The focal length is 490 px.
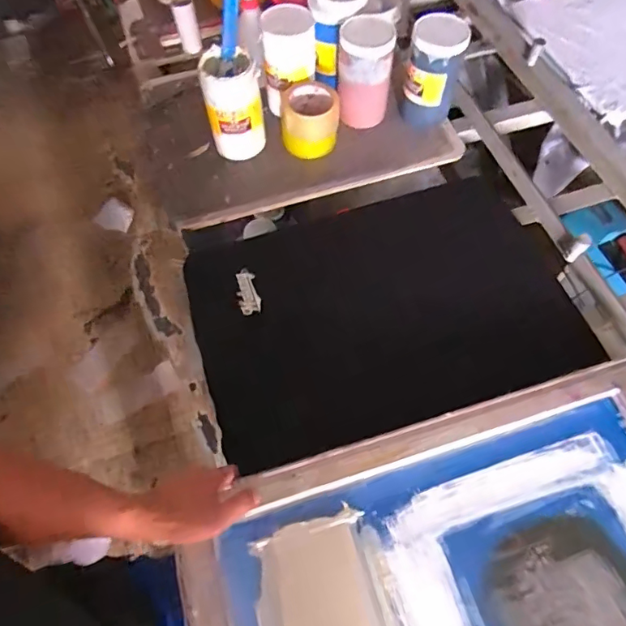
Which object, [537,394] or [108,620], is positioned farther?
[537,394]

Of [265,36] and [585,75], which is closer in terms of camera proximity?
[265,36]

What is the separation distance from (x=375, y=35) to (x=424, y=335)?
54.9 centimetres

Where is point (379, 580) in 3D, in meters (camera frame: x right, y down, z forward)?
(0.076, 0.307, 0.568)

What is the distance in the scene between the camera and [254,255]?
832mm

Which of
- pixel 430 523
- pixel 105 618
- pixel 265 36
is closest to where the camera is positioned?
pixel 105 618

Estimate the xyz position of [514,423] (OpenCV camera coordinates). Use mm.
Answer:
(267, 146, 643)

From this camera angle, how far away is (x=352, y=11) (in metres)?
0.847

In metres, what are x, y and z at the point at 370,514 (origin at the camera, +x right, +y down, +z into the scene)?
(0.071, 0.245, 0.600)

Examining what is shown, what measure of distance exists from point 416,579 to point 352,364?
459mm

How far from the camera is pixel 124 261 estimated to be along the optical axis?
1749 mm

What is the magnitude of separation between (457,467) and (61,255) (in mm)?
1594

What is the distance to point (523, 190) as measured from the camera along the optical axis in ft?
2.843

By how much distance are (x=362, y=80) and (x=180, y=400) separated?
43.59 inches

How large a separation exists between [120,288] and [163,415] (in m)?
0.493

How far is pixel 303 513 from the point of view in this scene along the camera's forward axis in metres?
0.600

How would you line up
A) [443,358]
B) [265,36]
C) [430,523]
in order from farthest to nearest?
[443,358] → [265,36] → [430,523]

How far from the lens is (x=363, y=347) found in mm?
964

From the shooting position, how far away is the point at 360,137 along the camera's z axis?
0.961 meters

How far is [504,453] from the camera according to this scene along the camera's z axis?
0.636 metres

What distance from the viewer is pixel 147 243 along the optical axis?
1.779 m

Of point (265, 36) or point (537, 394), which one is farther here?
point (265, 36)

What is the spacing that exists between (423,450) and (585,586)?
0.744 feet
